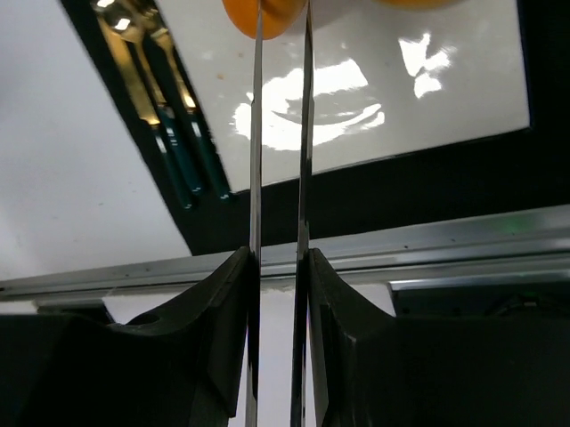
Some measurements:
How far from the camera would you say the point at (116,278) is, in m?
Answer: ~0.470 m.
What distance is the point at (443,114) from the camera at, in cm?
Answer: ~21.1 cm.
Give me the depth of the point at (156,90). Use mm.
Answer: ~298 mm.
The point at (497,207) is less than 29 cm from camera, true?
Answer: Yep.
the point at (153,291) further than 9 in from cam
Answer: Yep.
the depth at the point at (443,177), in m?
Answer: ~0.235 m.
